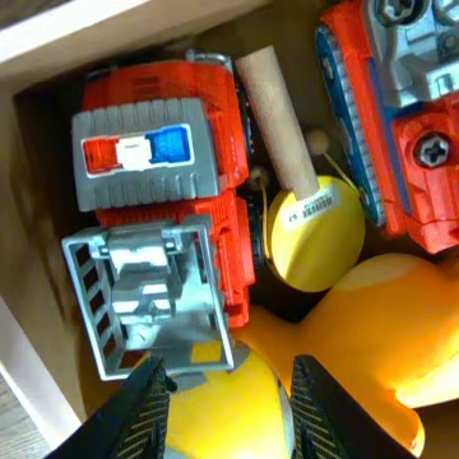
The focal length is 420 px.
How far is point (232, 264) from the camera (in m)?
0.126
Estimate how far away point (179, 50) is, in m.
0.160
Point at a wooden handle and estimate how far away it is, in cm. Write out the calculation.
Location: (259, 65)
Endpoints: (253, 53), (306, 197)
Span in pixels = √((306 - 253)² + (197 - 53)²) = 153 px
Real span ≈ 5.6 cm
Depth = focal length · real span / span in pixels = 420 · 5.6 / 153 = 15.4 cm
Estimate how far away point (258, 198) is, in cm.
16.8
